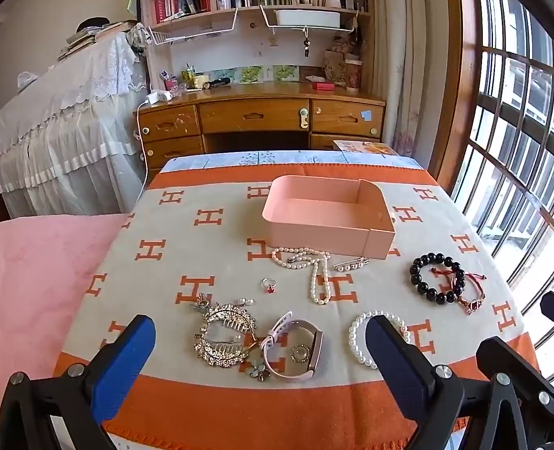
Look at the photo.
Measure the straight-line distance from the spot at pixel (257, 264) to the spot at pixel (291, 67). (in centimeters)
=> approximately 143.6 cm
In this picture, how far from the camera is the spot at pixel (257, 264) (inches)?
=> approximately 12.7 in
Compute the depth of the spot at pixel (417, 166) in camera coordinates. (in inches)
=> approximately 22.4 in
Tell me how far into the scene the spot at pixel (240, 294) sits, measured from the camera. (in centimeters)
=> approximately 28.5 cm
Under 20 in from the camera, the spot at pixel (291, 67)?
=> nope
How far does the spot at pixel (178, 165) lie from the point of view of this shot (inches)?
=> approximately 22.5 in
